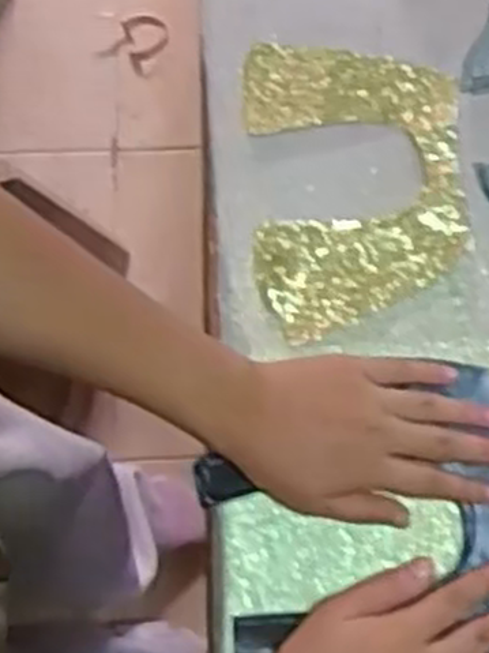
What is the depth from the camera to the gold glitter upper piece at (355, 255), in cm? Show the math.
Edge pixels: (317, 47), (317, 344)
True size across the view ≈ 17.2 cm
Apparent size = 344 − 47 = 297 px
Focal length ≈ 1070 px
Distance from the camera = focal length × true size / apparent size = 1070 × 17.2 / 297 = 62.0 cm
